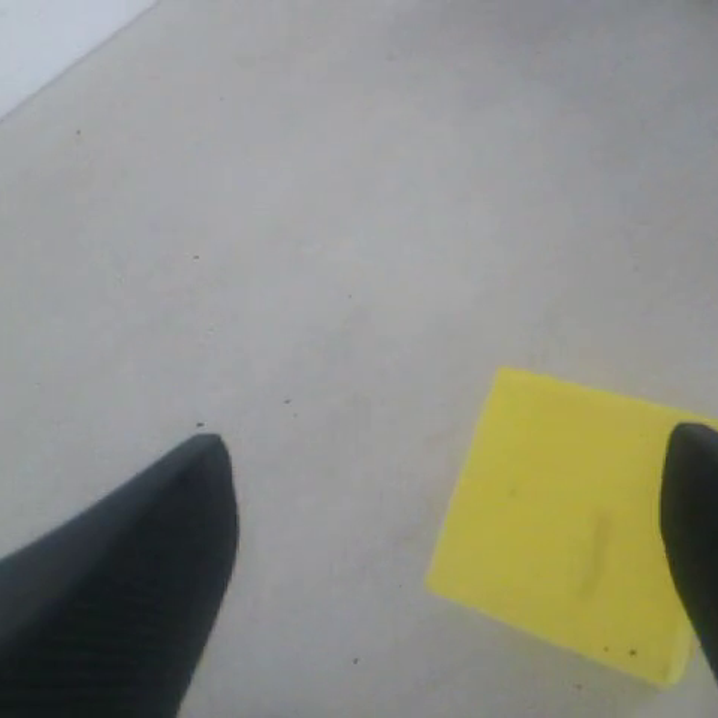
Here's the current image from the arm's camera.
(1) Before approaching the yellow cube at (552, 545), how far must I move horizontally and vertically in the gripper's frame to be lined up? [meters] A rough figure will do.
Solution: right: 0.03 / down: 0.04
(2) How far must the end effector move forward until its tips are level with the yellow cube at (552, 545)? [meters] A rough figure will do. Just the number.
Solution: 0.04
